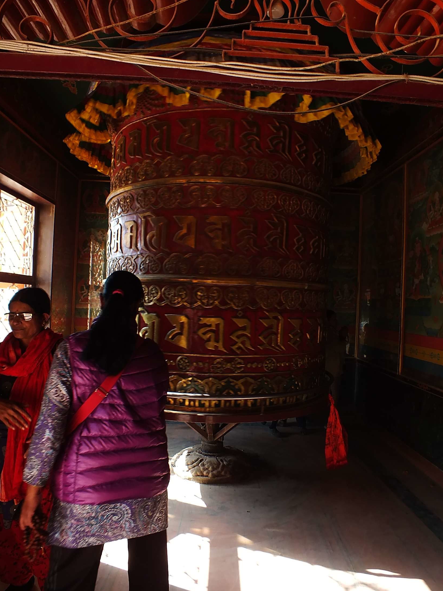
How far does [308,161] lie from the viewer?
290 centimetres

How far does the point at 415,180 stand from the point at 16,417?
4.08 meters

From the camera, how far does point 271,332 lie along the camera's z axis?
8.98ft

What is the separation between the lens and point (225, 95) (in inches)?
99.4

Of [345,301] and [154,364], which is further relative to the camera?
[345,301]

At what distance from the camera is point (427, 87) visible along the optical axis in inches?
63.3

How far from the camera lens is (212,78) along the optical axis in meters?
1.59

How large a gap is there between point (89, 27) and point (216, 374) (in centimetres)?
196

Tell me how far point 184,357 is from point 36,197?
108 inches

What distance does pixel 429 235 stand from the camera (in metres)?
3.84

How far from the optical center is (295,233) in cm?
283

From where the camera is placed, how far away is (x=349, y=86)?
5.28ft

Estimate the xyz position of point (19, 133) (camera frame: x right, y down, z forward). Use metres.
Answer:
(-1.85, -1.48, 3.74)

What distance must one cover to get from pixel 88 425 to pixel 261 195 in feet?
6.15

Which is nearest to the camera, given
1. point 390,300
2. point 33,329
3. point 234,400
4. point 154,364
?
point 154,364

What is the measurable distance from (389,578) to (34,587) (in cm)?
183

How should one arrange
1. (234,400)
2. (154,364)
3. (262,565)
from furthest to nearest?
(234,400), (262,565), (154,364)

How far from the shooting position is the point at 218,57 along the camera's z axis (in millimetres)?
2241

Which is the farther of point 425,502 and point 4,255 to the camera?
point 4,255

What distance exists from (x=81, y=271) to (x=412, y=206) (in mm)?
4018

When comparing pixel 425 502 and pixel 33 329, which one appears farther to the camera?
pixel 425 502

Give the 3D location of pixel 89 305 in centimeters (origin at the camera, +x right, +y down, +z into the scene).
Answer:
(-175, 13, 536)

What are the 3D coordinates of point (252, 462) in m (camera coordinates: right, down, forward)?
(0.29, 1.53, 3.70)
